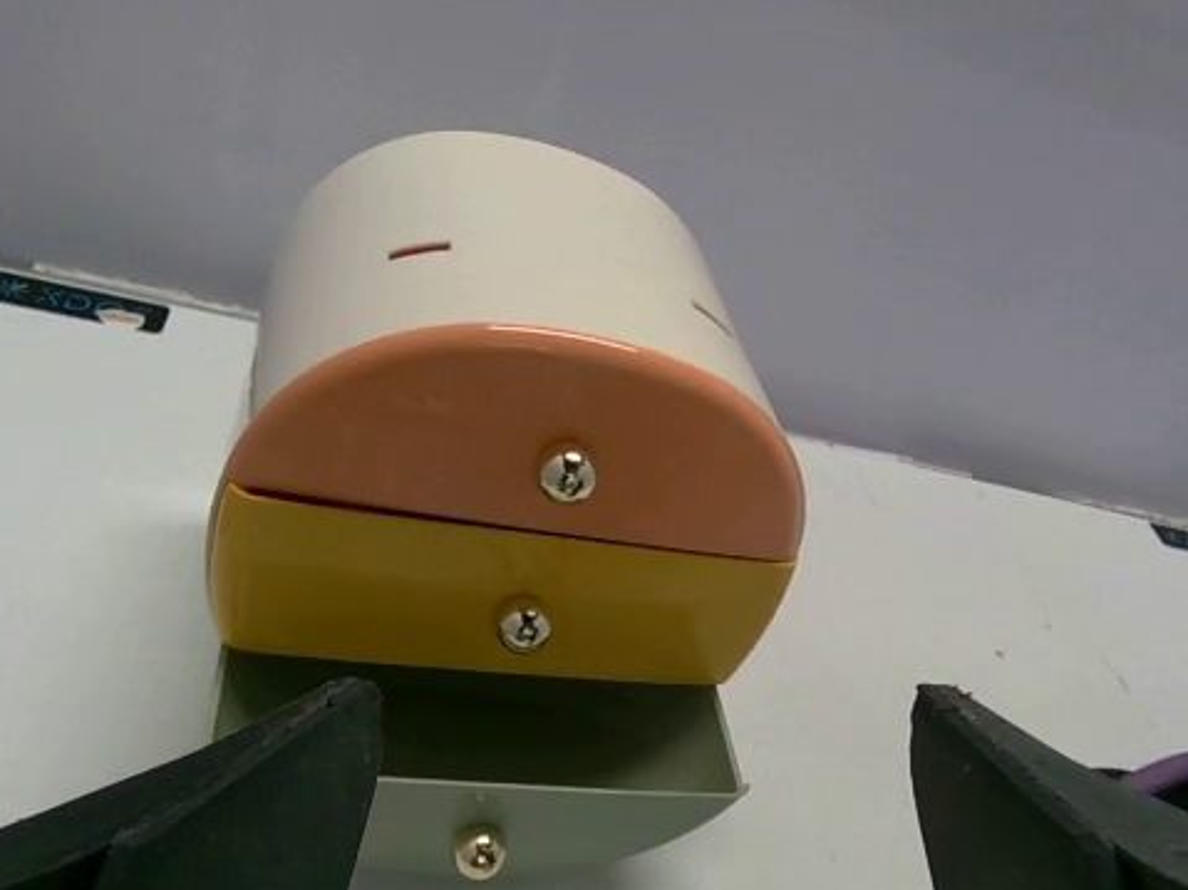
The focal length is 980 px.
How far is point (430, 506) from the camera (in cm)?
34.5
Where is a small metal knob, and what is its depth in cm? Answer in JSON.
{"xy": [564, 474], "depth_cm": 33.5}
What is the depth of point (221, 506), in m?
0.332
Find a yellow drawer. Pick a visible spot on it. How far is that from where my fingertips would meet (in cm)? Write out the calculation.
Where the fingertips would meet: pixel (640, 704), depth: about 14.9 cm
Yellow drawer: pixel (323, 583), depth: about 35.7 cm
Forward = object depth - fingertip depth = 35.7 - 14.9 = 20.8 cm
Right of the fingertips: about -12.4 cm
Down from the fingertips: about -2.1 cm
Straight-line distance = sqrt(forward^2 + right^2 + down^2) = sqrt(20.8^2 + (-12.4)^2 + (-2.1)^2) = 24.3 cm
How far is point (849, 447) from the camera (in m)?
0.875
